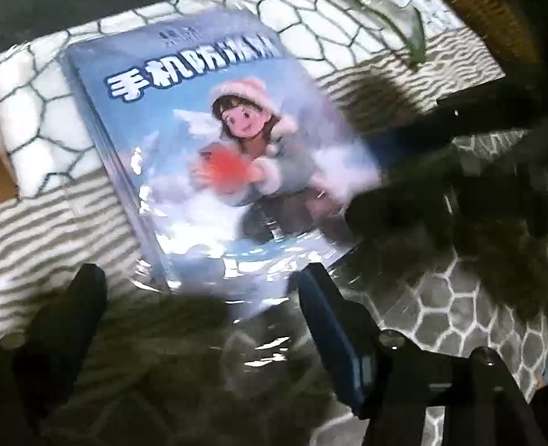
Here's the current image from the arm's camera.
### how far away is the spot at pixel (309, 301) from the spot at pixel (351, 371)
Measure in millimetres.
As the crow flies, the spot at pixel (351, 371) to the spot at pixel (309, 301) is 35 mm.

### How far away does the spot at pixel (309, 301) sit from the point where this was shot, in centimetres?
Seen from the camera, the spot at pixel (309, 301) lies at a depth of 11.3 cm.

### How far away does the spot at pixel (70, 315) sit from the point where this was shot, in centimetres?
From where the picture was taken, the spot at pixel (70, 315) is about 8.1 cm away.

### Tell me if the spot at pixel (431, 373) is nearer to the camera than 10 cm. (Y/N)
Y

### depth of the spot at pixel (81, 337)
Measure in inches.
The distance between the lens and the spot at pixel (81, 337) is 3.2 in.

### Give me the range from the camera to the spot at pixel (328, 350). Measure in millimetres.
In camera coordinates, the spot at pixel (328, 350) has a depth of 95 mm.

